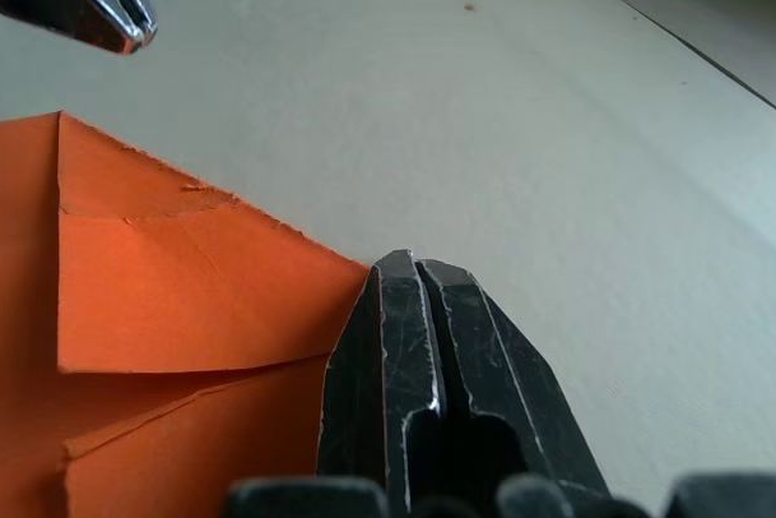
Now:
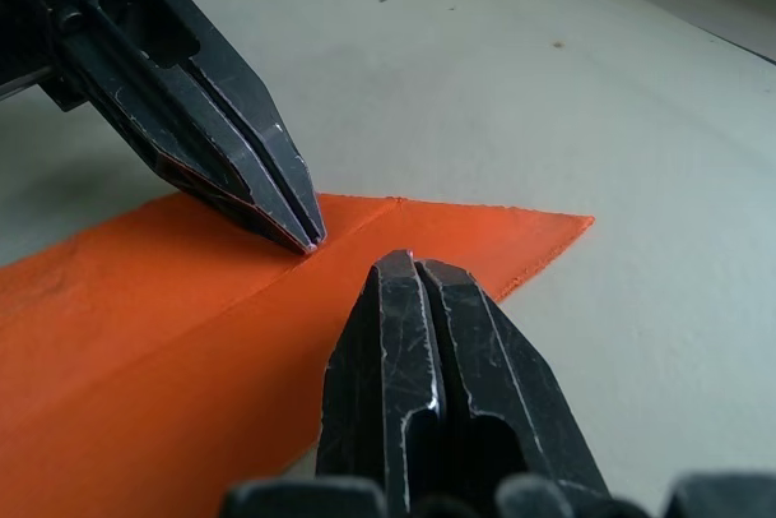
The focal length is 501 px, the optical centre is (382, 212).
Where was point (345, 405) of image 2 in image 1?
on the gripper
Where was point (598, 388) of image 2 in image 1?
hidden
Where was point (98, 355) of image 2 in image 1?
out of view
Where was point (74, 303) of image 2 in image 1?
out of view
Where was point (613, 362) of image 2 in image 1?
hidden
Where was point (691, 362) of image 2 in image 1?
hidden
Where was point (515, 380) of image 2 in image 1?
on the gripper
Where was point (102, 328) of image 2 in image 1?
out of view
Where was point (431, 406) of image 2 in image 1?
on the gripper
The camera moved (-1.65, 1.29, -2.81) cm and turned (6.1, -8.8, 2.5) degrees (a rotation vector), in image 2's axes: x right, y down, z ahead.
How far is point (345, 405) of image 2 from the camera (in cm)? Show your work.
Same point in image 1: it moves with the camera, so can't triangulate
Estimated depth ≈ 6.1 cm
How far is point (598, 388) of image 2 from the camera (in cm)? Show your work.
Same point in image 1: hidden, so can't triangulate
Estimated depth ≈ 10.8 cm
